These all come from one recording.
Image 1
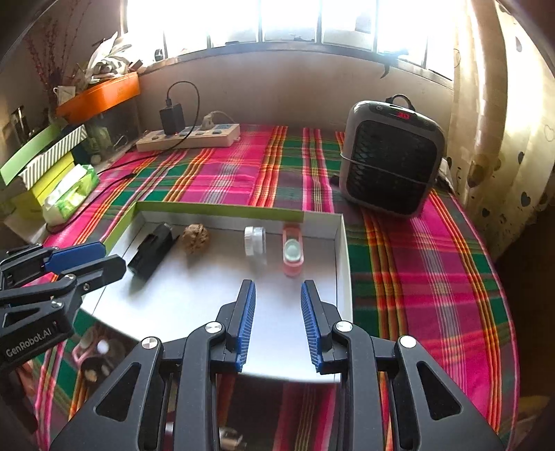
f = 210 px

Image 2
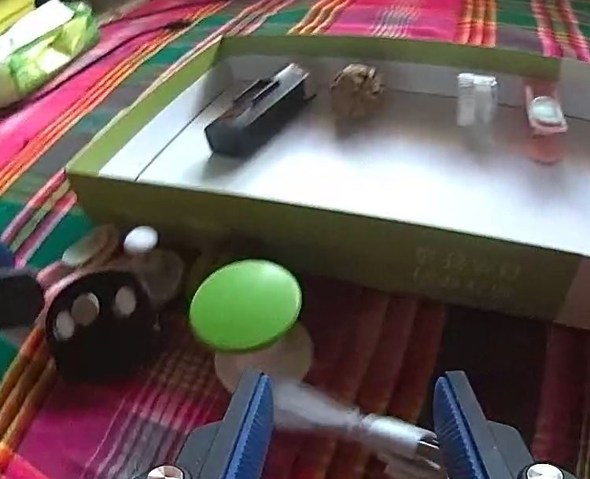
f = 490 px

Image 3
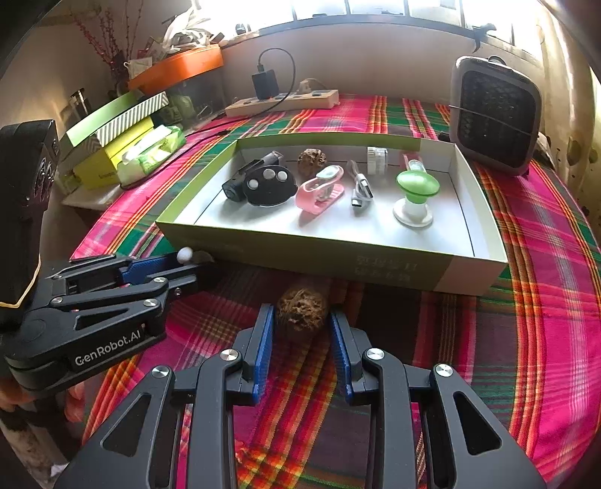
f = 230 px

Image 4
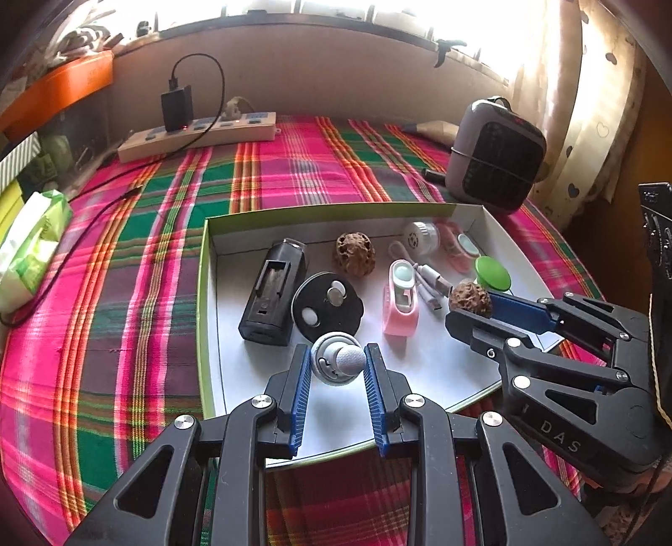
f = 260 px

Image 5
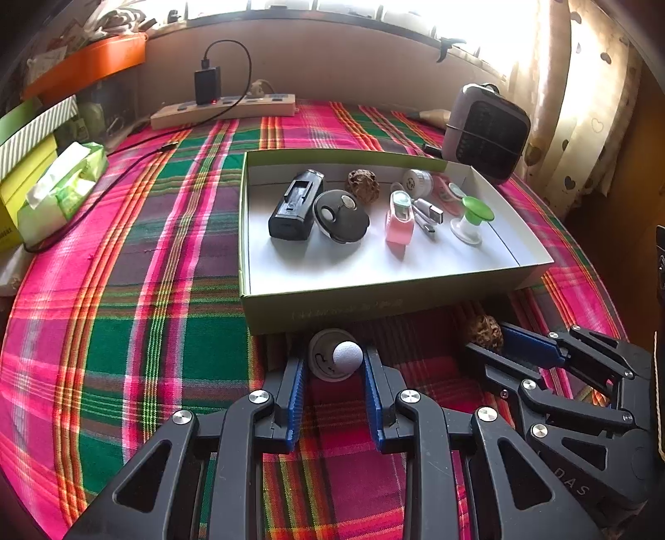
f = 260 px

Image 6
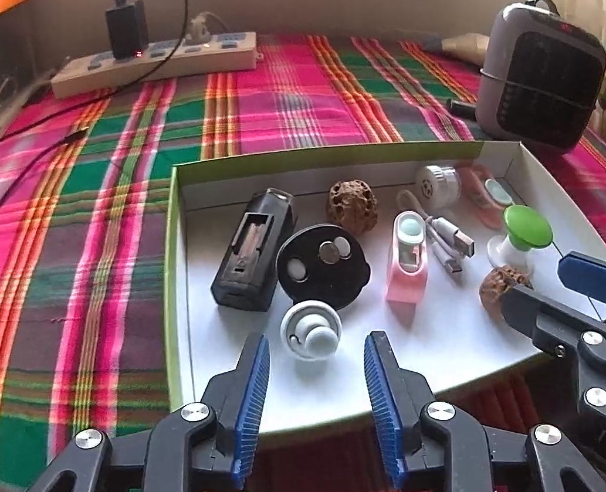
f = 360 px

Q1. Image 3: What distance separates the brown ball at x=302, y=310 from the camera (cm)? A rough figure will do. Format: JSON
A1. {"result_cm": 11}

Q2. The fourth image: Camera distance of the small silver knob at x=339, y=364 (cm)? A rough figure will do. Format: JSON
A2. {"result_cm": 10}

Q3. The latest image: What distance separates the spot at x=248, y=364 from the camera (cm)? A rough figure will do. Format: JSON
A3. {"result_cm": 10}

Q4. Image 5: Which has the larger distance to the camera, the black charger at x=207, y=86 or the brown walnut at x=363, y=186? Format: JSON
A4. {"result": "black charger"}

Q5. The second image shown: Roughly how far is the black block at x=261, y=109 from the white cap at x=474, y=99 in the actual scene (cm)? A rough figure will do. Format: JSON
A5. {"result_cm": 11}

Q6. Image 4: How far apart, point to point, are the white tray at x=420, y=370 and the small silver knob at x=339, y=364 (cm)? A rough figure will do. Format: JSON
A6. {"result_cm": 7}

